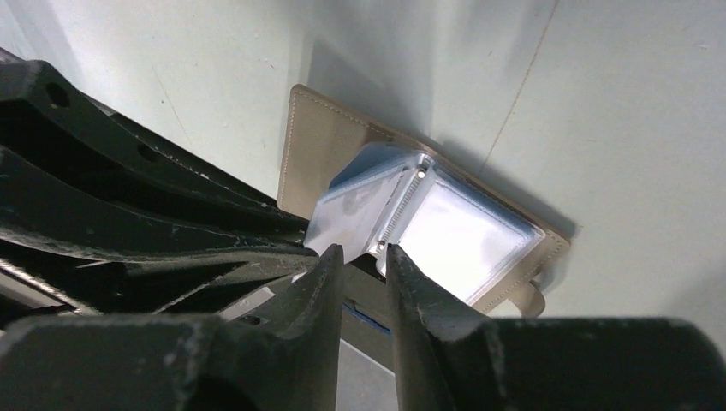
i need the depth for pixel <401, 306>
About 9.0 cm from the camera.
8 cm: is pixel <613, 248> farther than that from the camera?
yes
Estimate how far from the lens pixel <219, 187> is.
Depth: 15.4 cm.
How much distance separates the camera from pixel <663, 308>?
Roughly 16.7 cm from the viewpoint.
